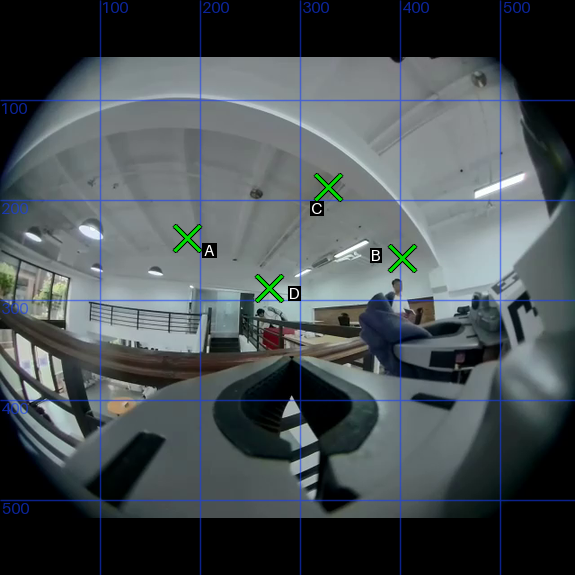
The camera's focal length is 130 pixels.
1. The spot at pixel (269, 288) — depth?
Approximately 22.1 ft.
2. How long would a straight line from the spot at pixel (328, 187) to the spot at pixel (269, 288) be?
Approximately 17.3 ft.
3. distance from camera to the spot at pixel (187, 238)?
Approximately 13.5 ft.
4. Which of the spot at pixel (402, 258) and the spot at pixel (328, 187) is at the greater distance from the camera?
The spot at pixel (402, 258).
